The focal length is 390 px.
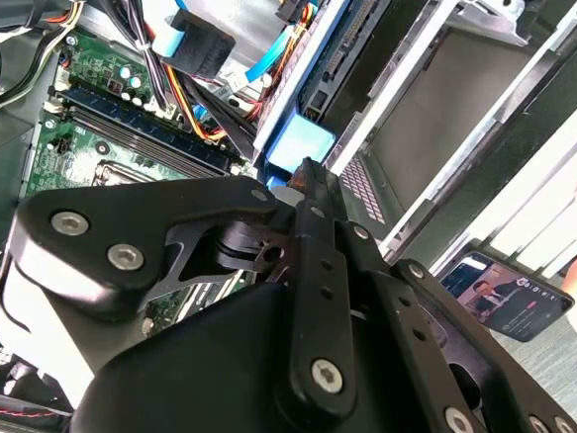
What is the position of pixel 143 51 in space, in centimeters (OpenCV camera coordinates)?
(-8.9, -10.1, 23.6)

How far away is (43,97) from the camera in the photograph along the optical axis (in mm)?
314

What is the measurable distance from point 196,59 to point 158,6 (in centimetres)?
22.7

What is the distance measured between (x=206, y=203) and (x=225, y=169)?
0.226m

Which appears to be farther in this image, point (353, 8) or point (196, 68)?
point (353, 8)

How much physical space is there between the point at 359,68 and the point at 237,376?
0.143 meters

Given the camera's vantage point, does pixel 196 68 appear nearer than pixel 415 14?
Yes

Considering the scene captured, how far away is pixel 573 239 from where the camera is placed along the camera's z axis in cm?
40.4

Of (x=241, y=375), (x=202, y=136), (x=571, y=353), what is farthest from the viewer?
(x=571, y=353)

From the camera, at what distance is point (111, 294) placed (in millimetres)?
65

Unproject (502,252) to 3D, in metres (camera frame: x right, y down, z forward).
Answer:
(0.226, 0.038, 0.413)

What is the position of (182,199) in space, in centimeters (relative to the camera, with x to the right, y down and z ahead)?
(-2.6, -0.4, 9.4)

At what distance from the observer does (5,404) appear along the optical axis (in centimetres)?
27.1

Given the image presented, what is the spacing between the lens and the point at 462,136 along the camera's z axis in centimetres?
21.2

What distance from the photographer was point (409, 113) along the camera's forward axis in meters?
0.291

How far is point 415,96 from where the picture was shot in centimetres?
29.2

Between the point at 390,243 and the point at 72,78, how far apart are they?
0.265m

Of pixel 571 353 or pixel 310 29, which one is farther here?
pixel 571 353

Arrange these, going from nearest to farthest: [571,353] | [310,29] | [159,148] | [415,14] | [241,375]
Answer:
1. [241,375]
2. [415,14]
3. [310,29]
4. [159,148]
5. [571,353]

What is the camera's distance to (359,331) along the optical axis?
89 millimetres

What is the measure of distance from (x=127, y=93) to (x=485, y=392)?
0.975 ft

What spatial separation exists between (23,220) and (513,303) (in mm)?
483

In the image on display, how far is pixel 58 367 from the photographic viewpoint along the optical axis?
0.069m
